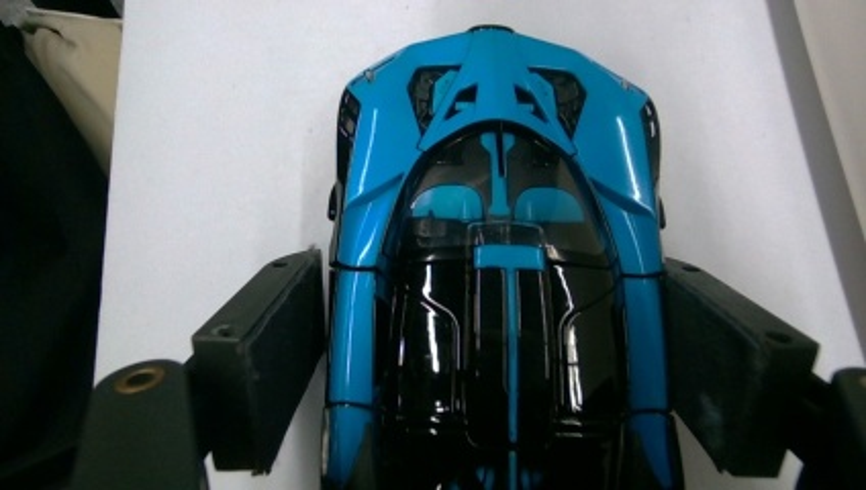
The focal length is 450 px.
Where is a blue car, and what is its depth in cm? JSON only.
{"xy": [497, 370], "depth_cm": 6.8}
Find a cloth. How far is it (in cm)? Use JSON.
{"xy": [70, 39], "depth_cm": 23.2}
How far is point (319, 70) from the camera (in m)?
0.13
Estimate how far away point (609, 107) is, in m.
0.08
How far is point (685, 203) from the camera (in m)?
0.12
